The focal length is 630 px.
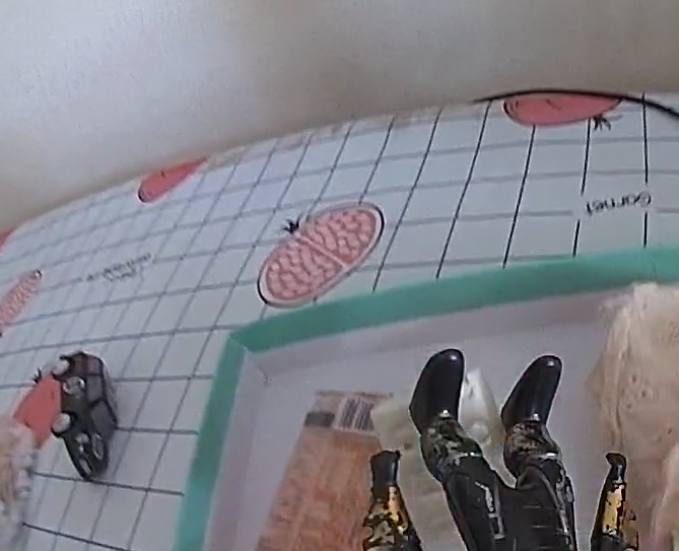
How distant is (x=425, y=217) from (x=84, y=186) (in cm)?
49.0

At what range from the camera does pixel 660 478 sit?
12.6 cm

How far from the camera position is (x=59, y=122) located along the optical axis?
0.601 metres

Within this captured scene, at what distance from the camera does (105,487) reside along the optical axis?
281 millimetres

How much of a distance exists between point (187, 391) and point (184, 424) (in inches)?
0.77

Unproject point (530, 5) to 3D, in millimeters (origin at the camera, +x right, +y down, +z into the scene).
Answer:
(108, -184, 374)

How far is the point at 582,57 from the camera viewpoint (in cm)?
38.4

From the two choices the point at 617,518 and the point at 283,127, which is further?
the point at 283,127

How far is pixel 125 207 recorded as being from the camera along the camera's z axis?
0.490 m

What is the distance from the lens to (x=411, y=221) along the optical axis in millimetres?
308

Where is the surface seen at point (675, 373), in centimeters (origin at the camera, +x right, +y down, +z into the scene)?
(8.9, 2.4, 14.8)

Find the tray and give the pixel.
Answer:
(515,282)

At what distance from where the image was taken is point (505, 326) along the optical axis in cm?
22.5

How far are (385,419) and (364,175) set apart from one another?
21.6cm

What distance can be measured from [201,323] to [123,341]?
0.063 meters

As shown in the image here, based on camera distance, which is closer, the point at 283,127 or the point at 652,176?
the point at 652,176

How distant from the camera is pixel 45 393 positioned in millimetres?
367

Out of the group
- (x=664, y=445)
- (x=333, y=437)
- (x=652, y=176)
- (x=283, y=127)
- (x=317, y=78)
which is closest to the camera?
(x=664, y=445)
